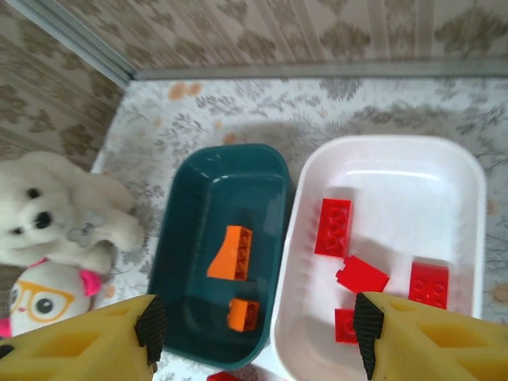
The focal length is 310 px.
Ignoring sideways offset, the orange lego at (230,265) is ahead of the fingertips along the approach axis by 225 mm.
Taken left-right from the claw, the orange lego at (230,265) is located 30 mm left.
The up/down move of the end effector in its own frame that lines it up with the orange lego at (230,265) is 163 mm down.
